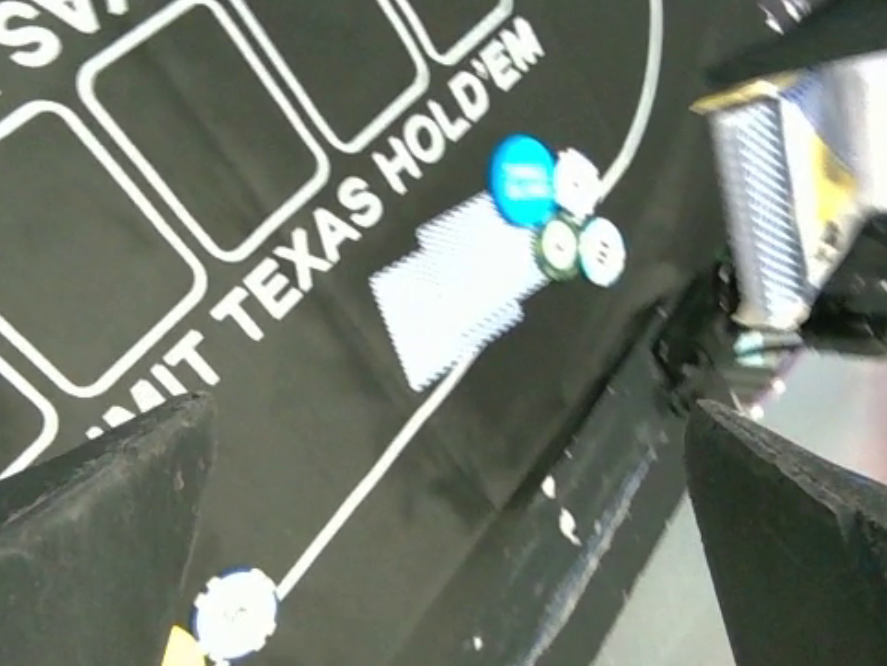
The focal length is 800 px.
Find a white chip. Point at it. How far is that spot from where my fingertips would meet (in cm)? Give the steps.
Where the fingertips would meet: at (445, 409), depth ≈ 14.9 cm
White chip: at (236, 602), depth ≈ 34.3 cm
Forward = object depth − fingertip depth = 34.3 − 14.9 = 19.4 cm
Right of the fingertips ≈ -9.4 cm
Down from the fingertips ≈ 10.7 cm
Total distance = √(forward² + right² + down²) = √(19.4² + (-9.4)² + 10.7²) = 24.1 cm
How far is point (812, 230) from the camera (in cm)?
24.8
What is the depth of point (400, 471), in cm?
40.1
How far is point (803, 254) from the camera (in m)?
0.24
